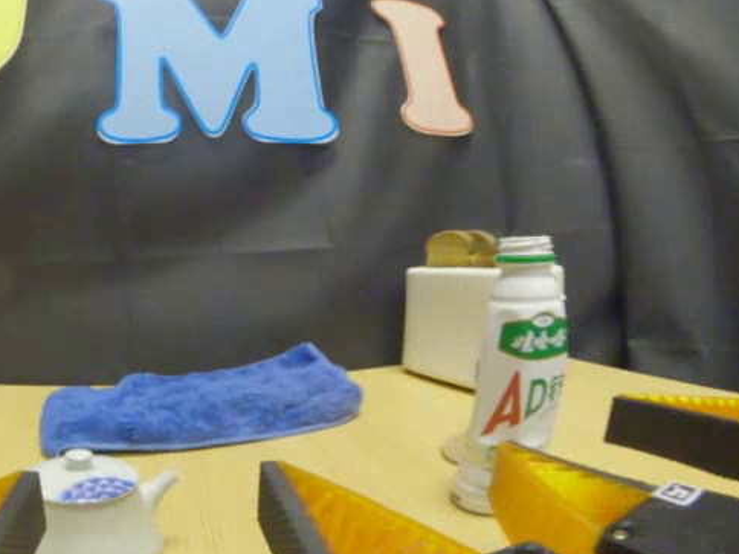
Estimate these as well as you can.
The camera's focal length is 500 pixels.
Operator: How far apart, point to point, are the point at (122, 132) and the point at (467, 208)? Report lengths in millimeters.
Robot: 585 millimeters
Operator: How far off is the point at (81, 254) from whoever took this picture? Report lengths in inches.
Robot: 23.0 inches
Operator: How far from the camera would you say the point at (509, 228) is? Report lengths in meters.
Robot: 0.908 meters
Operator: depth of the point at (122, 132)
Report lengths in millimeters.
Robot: 595 millimeters
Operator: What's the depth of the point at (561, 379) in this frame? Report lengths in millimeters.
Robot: 313 millimeters
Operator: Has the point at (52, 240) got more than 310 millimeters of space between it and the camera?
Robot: yes
